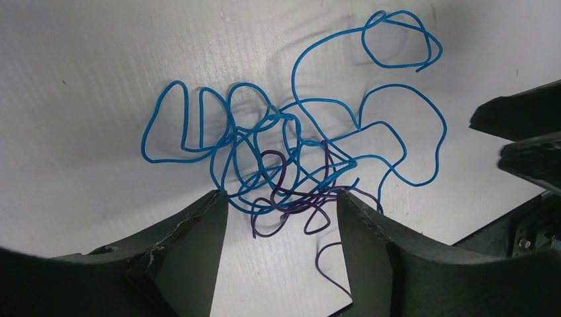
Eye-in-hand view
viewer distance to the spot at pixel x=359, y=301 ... 0.10 metres
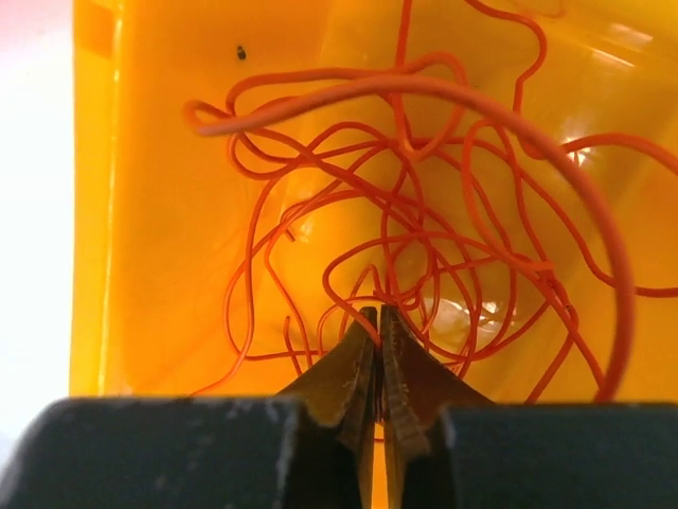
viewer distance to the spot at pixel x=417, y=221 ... 0.16 metres
